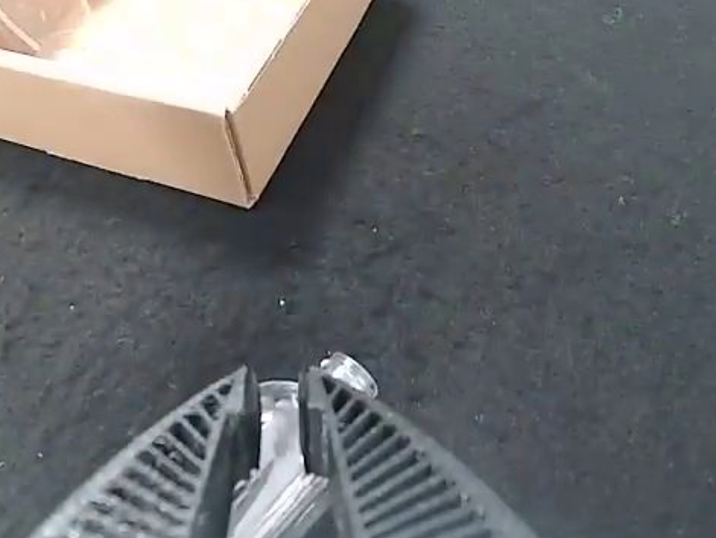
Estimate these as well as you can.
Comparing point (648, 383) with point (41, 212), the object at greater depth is point (41, 212).
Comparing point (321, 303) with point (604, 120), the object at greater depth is point (604, 120).
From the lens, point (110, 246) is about 10.0 inches away.
